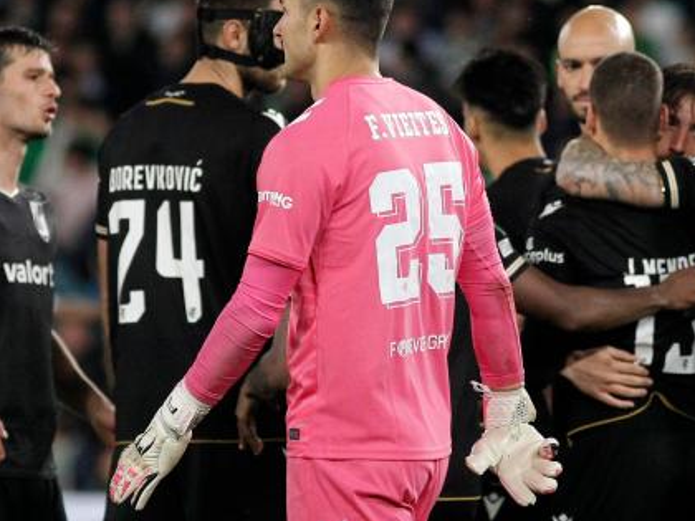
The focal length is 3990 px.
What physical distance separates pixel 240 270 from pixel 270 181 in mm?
2821

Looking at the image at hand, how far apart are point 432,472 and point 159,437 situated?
2.57 ft

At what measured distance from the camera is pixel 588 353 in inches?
555

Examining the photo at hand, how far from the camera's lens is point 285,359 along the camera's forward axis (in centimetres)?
1266

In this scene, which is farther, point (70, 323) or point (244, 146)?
point (70, 323)

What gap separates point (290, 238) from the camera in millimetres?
10685

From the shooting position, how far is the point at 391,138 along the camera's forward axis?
11.0 meters

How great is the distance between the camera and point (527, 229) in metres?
15.0

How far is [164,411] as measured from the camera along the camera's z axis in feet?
35.9

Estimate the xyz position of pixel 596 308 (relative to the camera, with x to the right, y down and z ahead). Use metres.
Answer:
(0.87, 0.17, 13.85)

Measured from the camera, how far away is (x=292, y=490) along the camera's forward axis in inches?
434

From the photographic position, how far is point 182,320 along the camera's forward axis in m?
13.5

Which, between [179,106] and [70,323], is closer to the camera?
[179,106]

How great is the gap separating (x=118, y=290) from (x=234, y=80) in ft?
2.74

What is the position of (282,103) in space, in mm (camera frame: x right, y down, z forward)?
(-534, -1284, 32620)

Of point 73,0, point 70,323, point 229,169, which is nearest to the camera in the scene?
point 229,169

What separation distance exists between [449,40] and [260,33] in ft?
69.6

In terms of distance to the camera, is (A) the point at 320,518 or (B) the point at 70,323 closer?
(A) the point at 320,518

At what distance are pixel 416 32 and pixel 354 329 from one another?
2364cm

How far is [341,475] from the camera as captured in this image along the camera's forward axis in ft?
35.5

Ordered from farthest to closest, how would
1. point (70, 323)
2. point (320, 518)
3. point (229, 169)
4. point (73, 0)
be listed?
point (73, 0), point (70, 323), point (229, 169), point (320, 518)

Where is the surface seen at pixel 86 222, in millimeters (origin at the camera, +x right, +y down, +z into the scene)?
(-2081, -304, 31901)

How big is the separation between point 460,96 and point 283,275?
5.35 metres
